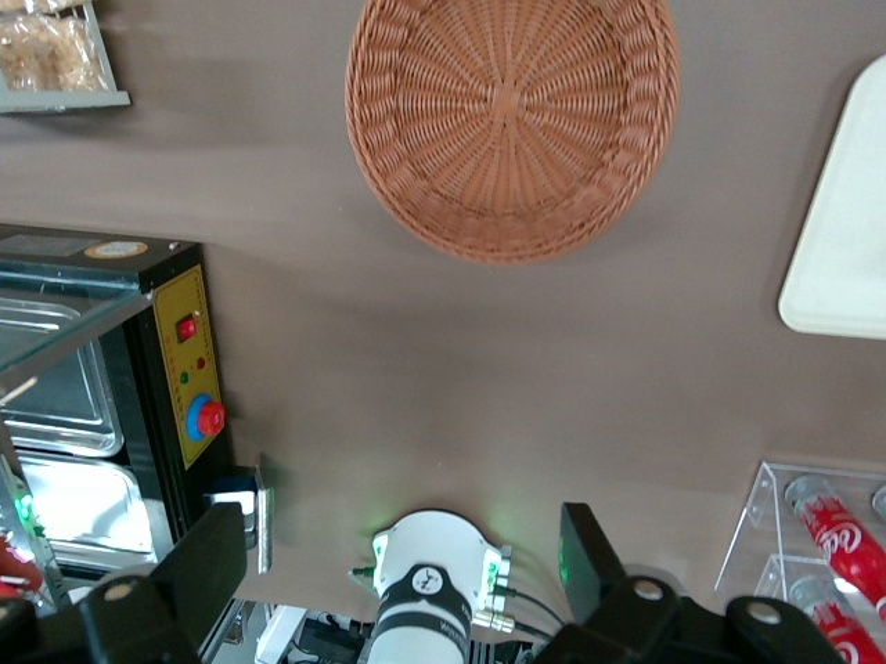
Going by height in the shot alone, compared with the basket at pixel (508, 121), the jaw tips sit lower.
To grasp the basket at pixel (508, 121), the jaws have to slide right.
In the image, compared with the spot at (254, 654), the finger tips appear higher.
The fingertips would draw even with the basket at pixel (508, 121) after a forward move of 39 cm.
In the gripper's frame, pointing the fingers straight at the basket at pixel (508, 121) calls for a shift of 7 cm right and 20 cm up.
